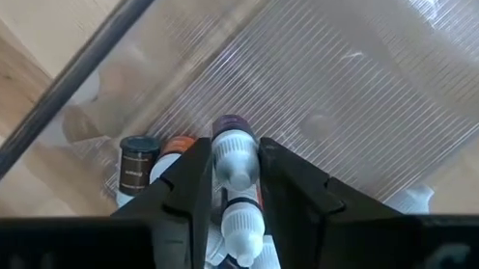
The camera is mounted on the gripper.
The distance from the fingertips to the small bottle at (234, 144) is 0.3 in.
